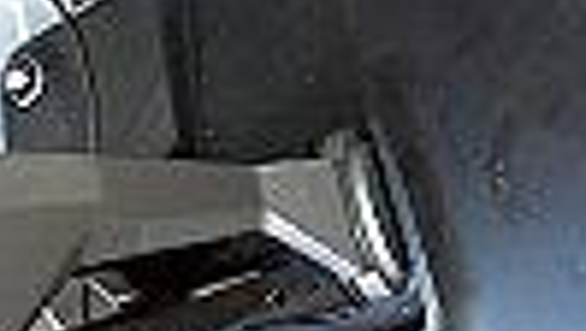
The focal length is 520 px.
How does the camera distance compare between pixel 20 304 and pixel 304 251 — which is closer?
pixel 20 304

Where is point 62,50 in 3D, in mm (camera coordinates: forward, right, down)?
(586, -253, -127)

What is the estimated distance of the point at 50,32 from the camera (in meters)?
0.597

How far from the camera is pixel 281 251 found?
284 millimetres

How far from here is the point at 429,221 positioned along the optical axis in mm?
391

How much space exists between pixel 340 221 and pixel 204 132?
0.810 ft

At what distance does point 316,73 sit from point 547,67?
0.200 metres

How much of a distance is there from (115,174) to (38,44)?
0.500 metres

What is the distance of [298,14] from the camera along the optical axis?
1.675ft

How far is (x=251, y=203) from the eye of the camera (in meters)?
0.252

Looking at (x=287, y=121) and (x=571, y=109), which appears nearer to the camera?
(x=571, y=109)

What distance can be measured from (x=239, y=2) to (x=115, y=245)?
423 mm

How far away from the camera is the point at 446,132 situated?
397mm

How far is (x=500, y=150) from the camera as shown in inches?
14.93

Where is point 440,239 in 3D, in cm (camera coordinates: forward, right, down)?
(38.6, 11.3, 5.6)

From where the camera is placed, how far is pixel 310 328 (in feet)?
1.463

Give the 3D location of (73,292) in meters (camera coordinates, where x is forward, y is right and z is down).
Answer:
(0.517, -0.214, 0.125)

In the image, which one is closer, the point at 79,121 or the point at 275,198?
the point at 275,198

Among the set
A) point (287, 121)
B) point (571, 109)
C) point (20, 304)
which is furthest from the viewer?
point (287, 121)

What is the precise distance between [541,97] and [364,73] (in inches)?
5.53

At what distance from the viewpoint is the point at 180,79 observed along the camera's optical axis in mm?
533

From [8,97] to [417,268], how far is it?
494mm

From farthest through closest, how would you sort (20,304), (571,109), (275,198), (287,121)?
(287,121)
(571,109)
(275,198)
(20,304)
